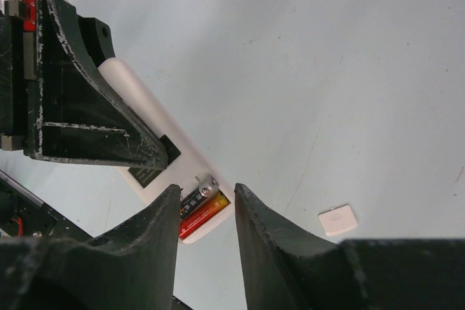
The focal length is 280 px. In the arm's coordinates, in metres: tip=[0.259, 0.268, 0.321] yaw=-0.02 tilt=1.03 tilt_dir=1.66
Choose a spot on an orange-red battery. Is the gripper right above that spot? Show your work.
Orange-red battery: at (218, 203)
Where the gripper would land: (216, 188)
Gap right in the image ≈ 0.000 m
Gap up in the image ≈ -0.009 m
Image right, in the arm's axes = (cos(yaw), sin(yaw)) = (cos(-0.02), sin(-0.02)) = (1.000, -0.020)
Image up, in the arm's axes = (-sin(yaw), cos(yaw)) = (0.020, 1.000)
Move = gap right · image right + gap up · image up = 0.000 · (1.000, -0.020) + (-0.009) · (0.020, 1.000) = (0.000, -0.009) m
New position = tip + move = (0.259, 0.268) + (0.000, -0.009) = (0.259, 0.259) m
Length of the move = √(0.000² + (-0.009)²) = 0.009 m
Lined up (within 0.02 m)? 0.009 < 0.02, so yes
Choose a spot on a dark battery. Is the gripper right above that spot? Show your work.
Dark battery: at (206, 190)
Where the gripper would land: (216, 188)
Gap right in the image ≈ -0.007 m
Gap up in the image ≈ -0.001 m
Image right, in the arm's axes = (cos(yaw), sin(yaw)) = (cos(-0.02), sin(-0.02)) = (1.000, -0.020)
Image up, in the arm's axes = (-sin(yaw), cos(yaw)) = (0.020, 1.000)
Move = gap right · image right + gap up · image up = -0.007 · (1.000, -0.020) + (-0.001) · (0.020, 1.000) = (-0.007, -0.001) m
New position = tip + move = (0.259, 0.268) + (-0.007, -0.001) = (0.252, 0.267) m
Length of the move = √((-0.007)² + (-0.001)²) = 0.007 m
Lined up (within 0.02 m)? 0.007 < 0.02, so yes
